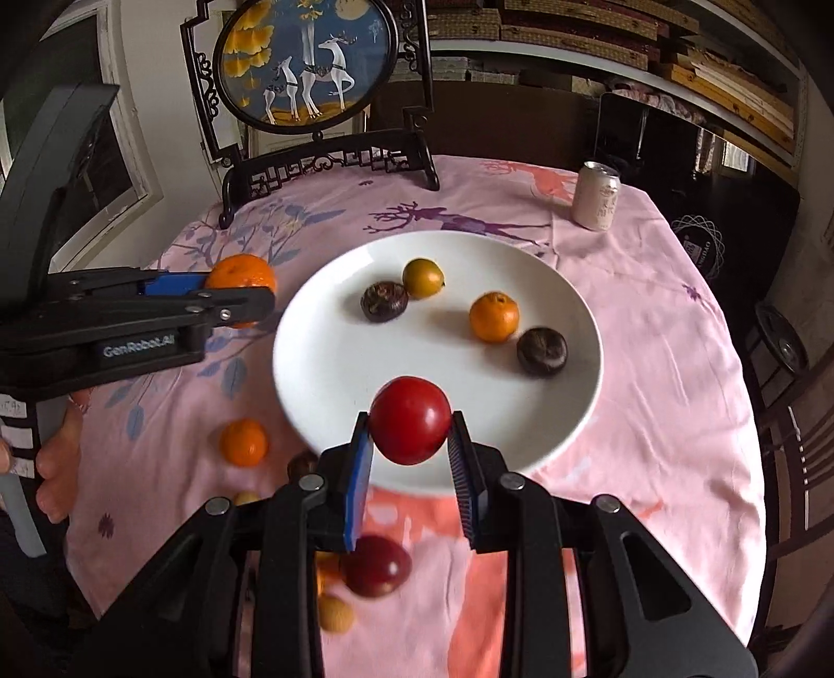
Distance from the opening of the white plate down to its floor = 2.8 centimeters
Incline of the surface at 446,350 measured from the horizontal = 0°
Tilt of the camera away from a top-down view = 41°
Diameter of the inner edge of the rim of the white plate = 24.3 centimeters
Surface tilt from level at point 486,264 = 32°
